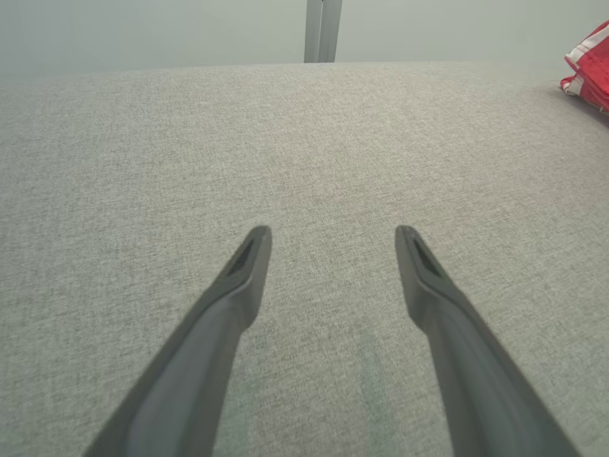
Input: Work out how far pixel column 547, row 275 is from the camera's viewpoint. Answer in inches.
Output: 6.6
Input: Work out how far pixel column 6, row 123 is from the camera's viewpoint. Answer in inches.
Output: 9.0
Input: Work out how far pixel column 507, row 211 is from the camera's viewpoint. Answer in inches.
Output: 7.8
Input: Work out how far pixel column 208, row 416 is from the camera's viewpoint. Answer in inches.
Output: 2.6
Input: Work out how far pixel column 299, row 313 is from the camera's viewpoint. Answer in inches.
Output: 5.7
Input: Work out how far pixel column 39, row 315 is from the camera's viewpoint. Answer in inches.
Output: 5.3
